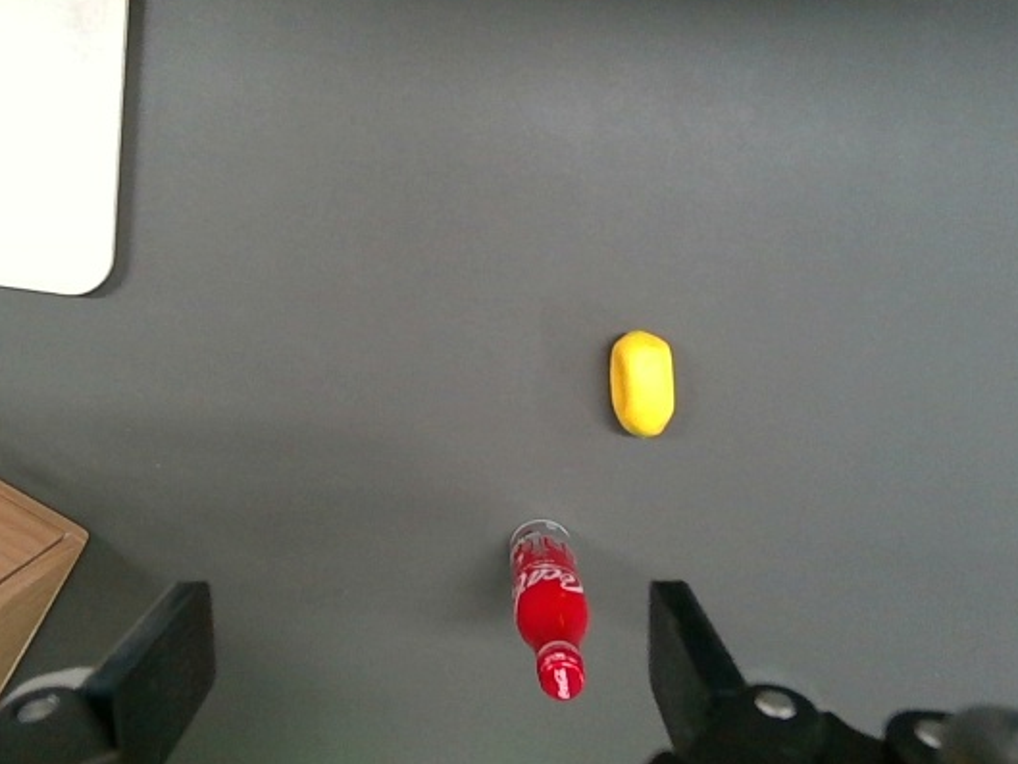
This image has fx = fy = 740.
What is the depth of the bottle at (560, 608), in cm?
50.0
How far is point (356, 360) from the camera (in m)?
0.601
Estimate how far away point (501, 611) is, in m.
0.635
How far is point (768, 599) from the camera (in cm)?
63.2
